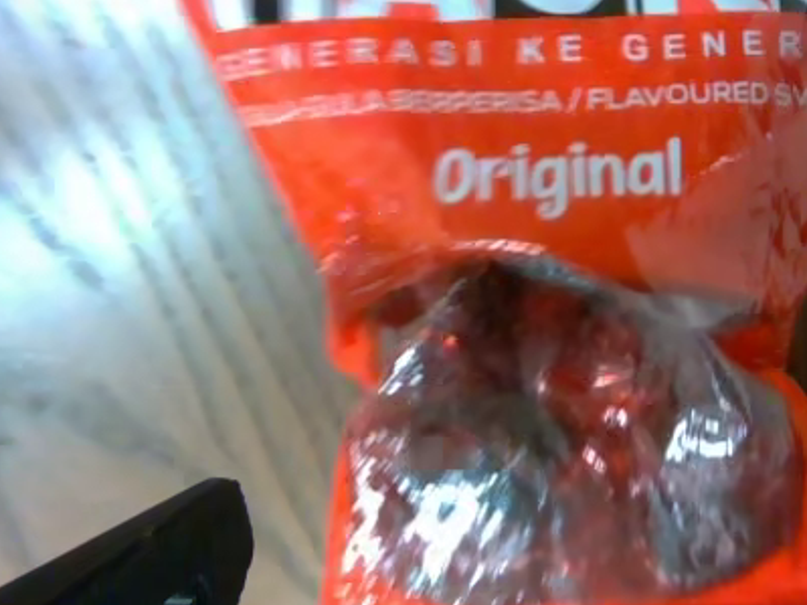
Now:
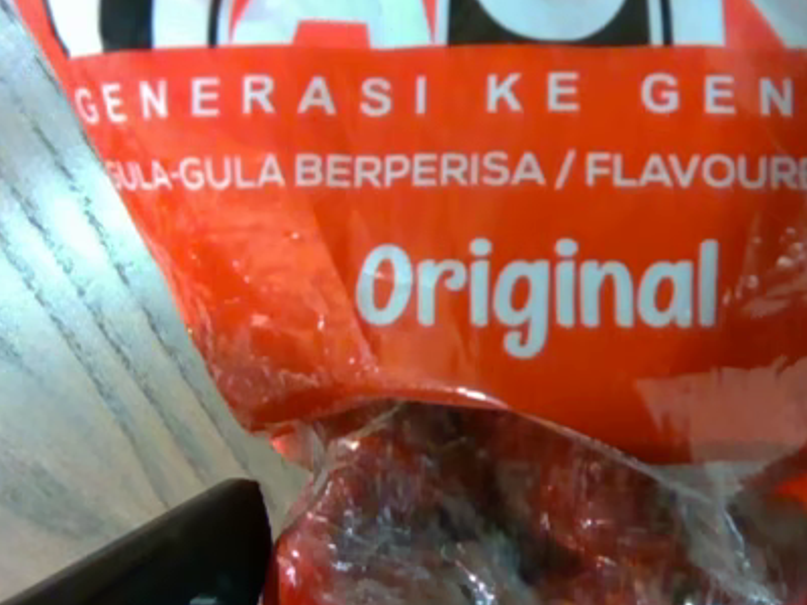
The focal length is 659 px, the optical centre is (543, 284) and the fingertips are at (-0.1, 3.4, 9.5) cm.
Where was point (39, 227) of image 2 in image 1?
[132, 165]
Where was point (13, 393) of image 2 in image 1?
[89, 313]
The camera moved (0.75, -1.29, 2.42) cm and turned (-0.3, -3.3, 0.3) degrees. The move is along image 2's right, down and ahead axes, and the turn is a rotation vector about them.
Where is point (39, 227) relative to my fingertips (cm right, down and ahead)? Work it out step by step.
Match in image 1: (132, 165)
Lens distortion: small
Without the rotation = (132, 165) rotated by (0.3, 3.3, -0.3) degrees = (182, 167)
Parallax in x = 182 − 39 = 143 px
Pixels from centre = 182 − 543 = -361 px
Depth = (focal length × move right − pixels from centre × move ahead) / parallax = (659 × 0.75 − (-361) × 2.42) / 143 = (494.25 − (-873.62)) / 143 = 1367.87 / 143 = 9.6 cm
Right of the camera = (x − centre x) × depth / focal length = (39 − 543) × 9.6 / 659 = -7.3 cm
Down from the camera = (y − centre y) × depth / focal length = (227 − 284) × 9.6 / 659 = -0.8 cm
Offset = (right, down, depth) − fingertips = (-7.3, -0.8, 9.6) − (-0.1, 3.4, 9.5) = (-7.2, -4.2, 0.1) cm
Between the fingers? no
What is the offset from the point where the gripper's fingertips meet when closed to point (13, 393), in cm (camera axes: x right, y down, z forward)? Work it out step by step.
Match in image 1: (89, 313)
Lens distortion: small
Without the rotation = (89, 313) rotated by (0.3, 3.3, -0.3) degrees = (143, 311)
Parallax in x = 143 − 13 = 130 px
Pixels from centre = 143 − 543 = -400 px
Depth = (focal length × move right − pixels from centre × move ahead) / parallax = (659 × 0.75 − (-400) × 2.42) / 130 = (494.25 − (-968)) / 130 = 1462.25 / 130 = 11.2 cm
Right of the camera ≈ -9.2 cm
Down from the camera ≈ 1.9 cm
Offset = (right, down, depth) − fingertips = (-9.2, 1.9, 11.2) − (-0.1, 3.4, 9.5) = (-9.1, -1.5, 1.7) cm
Between the fingers? no
